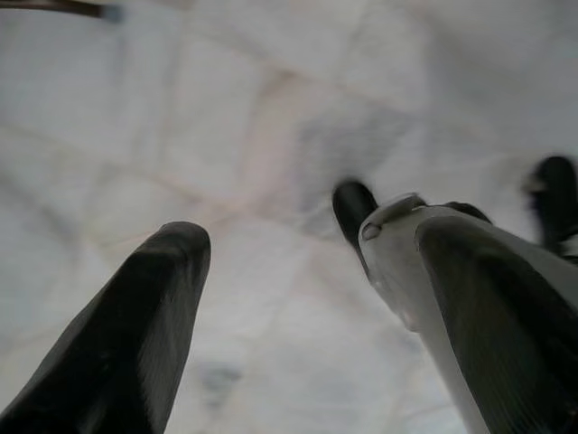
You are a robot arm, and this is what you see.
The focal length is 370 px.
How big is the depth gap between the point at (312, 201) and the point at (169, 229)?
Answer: about 20.9 inches
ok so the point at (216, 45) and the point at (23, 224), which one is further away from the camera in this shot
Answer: the point at (23, 224)
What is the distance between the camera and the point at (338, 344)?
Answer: about 26.2 inches
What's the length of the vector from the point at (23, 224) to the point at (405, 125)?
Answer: about 31.7 inches
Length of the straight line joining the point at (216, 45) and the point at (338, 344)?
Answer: about 21.6 inches
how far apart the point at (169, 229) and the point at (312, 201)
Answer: about 21.1 inches
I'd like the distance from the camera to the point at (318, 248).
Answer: about 25.1 inches
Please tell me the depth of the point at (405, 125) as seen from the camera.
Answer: about 23.2 inches
